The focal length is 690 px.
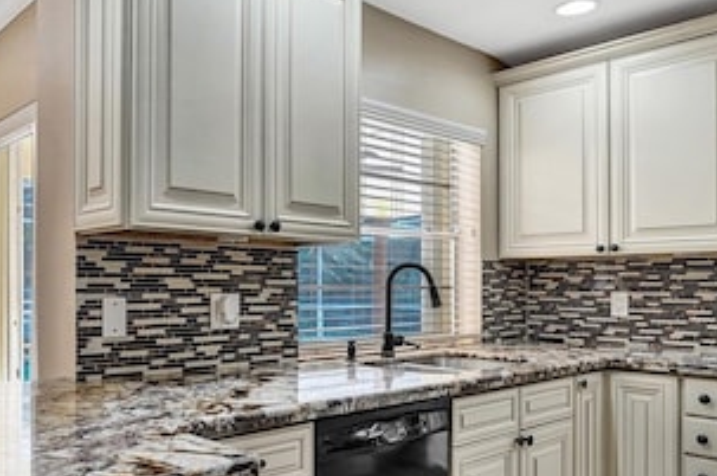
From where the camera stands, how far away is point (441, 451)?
7.40ft

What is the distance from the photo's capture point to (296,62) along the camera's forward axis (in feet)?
7.27

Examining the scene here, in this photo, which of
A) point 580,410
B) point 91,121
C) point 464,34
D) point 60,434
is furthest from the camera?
point 464,34

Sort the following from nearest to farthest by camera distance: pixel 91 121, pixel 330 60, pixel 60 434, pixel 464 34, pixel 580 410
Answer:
pixel 60 434 < pixel 91 121 < pixel 330 60 < pixel 580 410 < pixel 464 34

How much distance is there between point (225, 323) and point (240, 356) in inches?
5.8

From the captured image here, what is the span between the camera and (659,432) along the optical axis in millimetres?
3025

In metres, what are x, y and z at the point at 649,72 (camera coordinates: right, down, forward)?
(1.29, -0.76, 3.46)

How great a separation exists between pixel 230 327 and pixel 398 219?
1213 millimetres

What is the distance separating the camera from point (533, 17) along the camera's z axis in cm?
343

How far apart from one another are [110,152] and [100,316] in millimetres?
530

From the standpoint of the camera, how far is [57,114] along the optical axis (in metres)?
2.06

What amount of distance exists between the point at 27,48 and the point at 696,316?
10.9 ft

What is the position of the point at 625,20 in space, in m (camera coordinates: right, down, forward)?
(1.22, -1.03, 3.53)

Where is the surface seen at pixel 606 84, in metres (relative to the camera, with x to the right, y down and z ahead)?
(1.15, -0.74, 3.58)

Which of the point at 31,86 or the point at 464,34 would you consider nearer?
the point at 31,86

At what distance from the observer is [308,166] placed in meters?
2.25

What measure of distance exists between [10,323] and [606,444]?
2892 mm

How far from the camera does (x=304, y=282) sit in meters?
2.82

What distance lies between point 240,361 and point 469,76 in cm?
211

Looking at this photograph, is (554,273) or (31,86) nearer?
(31,86)

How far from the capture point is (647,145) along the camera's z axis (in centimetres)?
346

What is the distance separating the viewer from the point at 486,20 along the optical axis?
135 inches

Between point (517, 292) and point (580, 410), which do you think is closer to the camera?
point (580, 410)
